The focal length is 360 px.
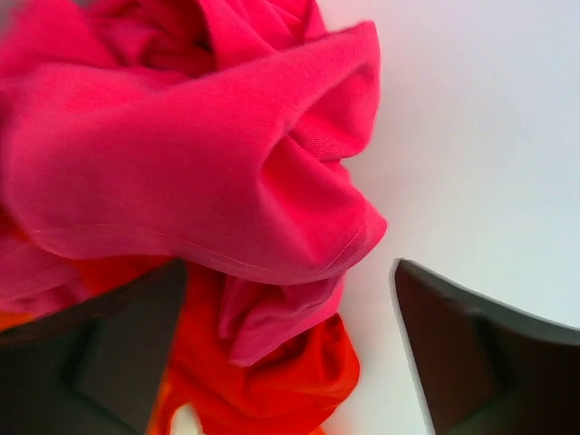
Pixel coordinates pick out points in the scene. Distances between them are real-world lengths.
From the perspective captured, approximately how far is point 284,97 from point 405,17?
4.75 inches

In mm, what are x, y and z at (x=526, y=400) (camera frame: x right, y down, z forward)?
(43, 33, 64)

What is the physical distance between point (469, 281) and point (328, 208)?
0.446 feet

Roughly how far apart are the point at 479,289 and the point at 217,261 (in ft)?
0.558

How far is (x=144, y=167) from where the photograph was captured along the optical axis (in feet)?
0.355

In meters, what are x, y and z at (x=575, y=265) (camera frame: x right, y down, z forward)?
(0.151, 0.026, 0.184)

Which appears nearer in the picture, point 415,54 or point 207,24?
point 207,24

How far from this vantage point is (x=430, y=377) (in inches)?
4.23

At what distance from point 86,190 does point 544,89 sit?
197 mm

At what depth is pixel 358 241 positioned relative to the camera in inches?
5.28

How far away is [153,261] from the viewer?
18.1cm

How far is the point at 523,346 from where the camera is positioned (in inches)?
2.51

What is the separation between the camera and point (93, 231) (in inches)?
4.92

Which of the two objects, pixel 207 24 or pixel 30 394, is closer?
pixel 30 394

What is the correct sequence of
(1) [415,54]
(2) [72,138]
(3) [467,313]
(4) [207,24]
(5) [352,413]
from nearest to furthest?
1. (3) [467,313]
2. (2) [72,138]
3. (4) [207,24]
4. (1) [415,54]
5. (5) [352,413]

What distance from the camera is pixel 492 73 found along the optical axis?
0.172 meters

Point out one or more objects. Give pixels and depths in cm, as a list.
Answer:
- crimson-magenta shirt (182, 154): 10.4 cm
- red shirt (273, 391): 24.9 cm

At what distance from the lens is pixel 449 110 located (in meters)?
0.188
